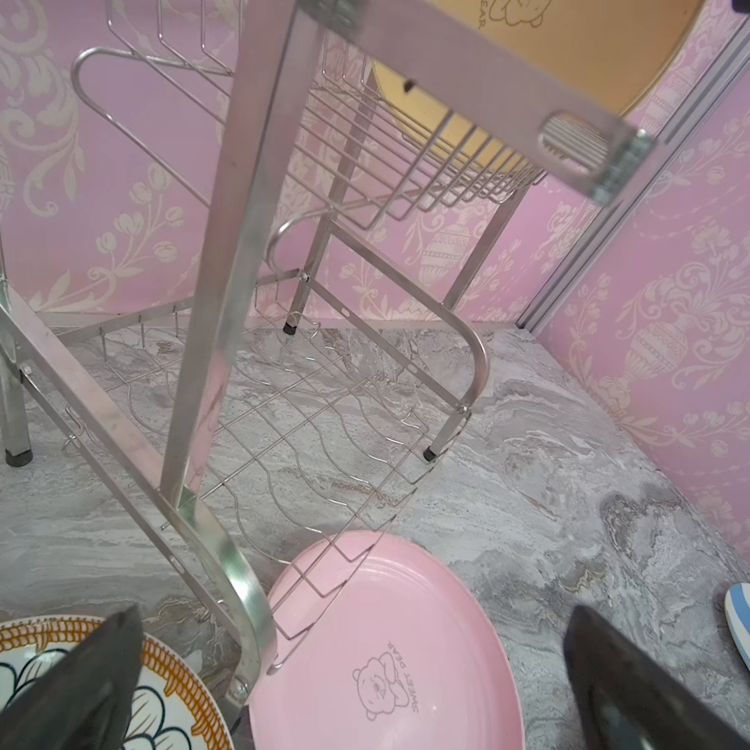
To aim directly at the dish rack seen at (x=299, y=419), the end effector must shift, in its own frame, down.
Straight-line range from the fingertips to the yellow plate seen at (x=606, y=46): 306 millimetres.
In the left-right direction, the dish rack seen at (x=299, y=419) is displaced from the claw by 52 millimetres to the left.
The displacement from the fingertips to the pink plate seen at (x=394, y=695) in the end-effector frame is 32 millimetres to the right, 242 millimetres down and 125 millimetres forward.
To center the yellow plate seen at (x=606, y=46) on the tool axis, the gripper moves 145 millimetres to the right and 135 millimetres up.
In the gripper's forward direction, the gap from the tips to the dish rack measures 337 millimetres.
